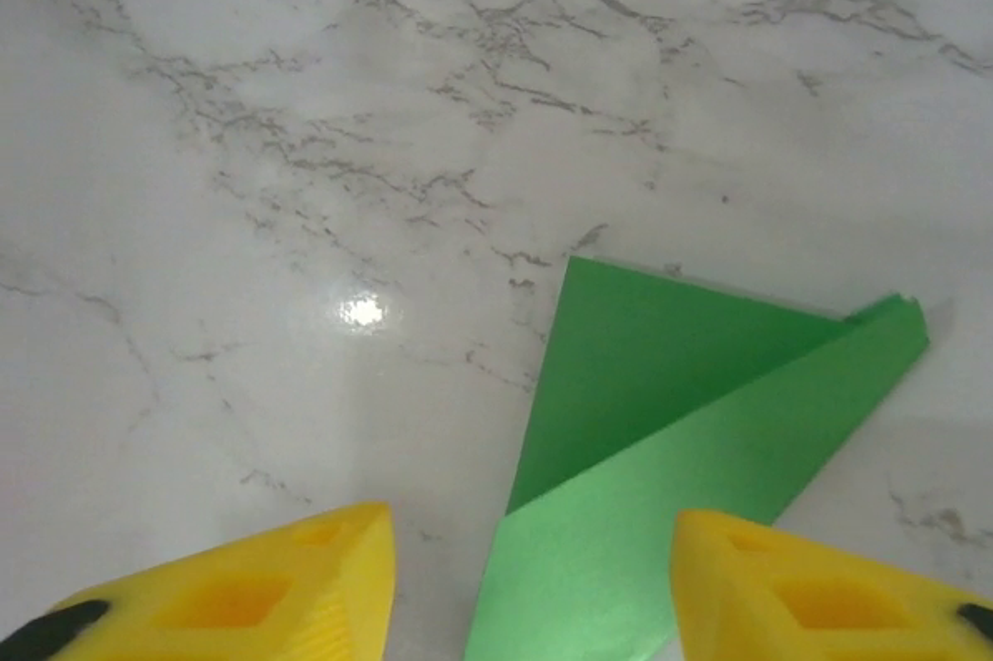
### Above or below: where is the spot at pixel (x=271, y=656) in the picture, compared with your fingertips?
below

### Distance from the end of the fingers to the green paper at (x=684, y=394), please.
7.6 cm

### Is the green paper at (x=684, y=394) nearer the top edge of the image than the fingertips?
yes

